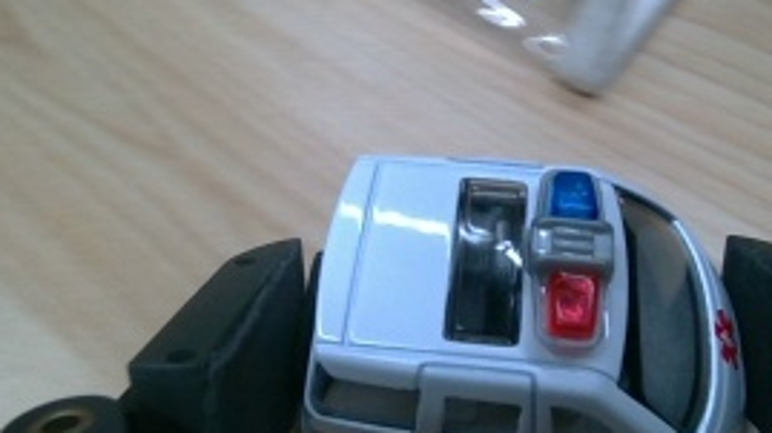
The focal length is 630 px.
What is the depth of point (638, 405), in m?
0.072
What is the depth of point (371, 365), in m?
0.071
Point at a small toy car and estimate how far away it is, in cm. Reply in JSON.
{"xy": [526, 354], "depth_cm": 7.1}
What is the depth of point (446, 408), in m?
0.073
